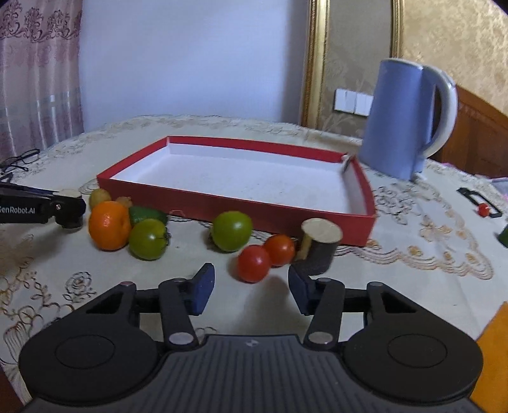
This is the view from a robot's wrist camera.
### Would tapping the blue kettle from the right move it closer to the middle of the image?
yes

### Copying the photo's arrangement of the blue kettle and the green fruit located at column 231, row 228 onto a shelf, which side would the green fruit located at column 231, row 228 occupy, right or left?
left

### Scanning the photo from top to bottom, which of the blue kettle or the red tomato located at column 254, row 264 would you reach first?
the blue kettle

### If y grows downward from the top of the photo, does the green fruit located at column 231, row 228 have a bigger y than the blue kettle?
yes

